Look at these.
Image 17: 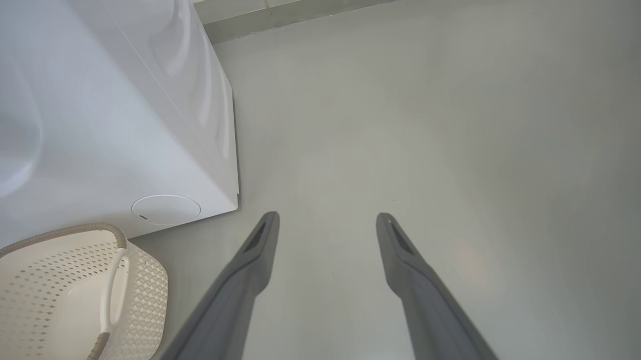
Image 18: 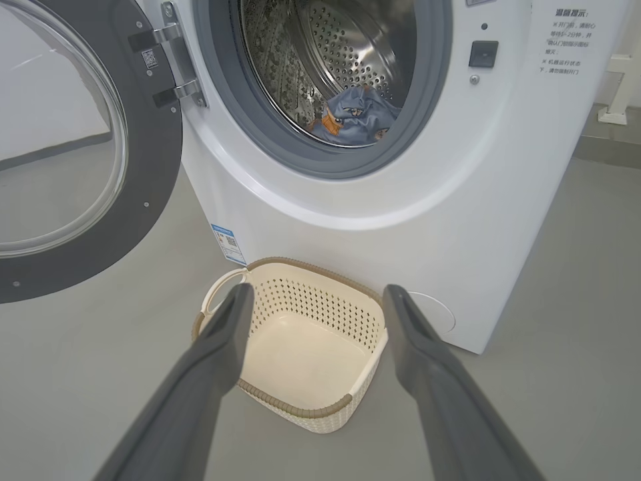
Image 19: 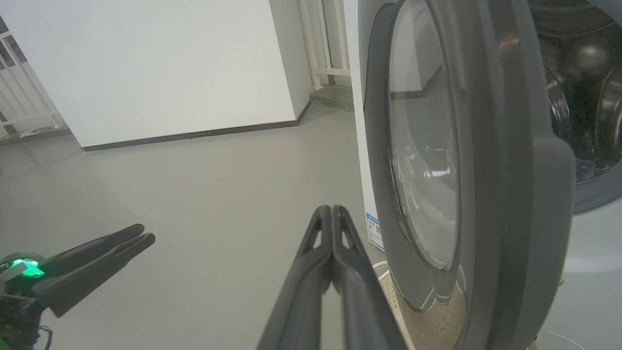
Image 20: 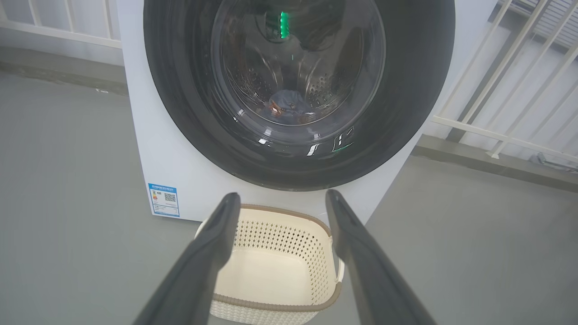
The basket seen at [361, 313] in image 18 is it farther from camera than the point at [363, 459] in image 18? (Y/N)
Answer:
Y.
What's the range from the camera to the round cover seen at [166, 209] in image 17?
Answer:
17.4 inches.
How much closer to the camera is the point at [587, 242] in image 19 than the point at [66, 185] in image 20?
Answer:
12.6 inches.
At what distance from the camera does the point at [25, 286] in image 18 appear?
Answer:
16.9 inches.
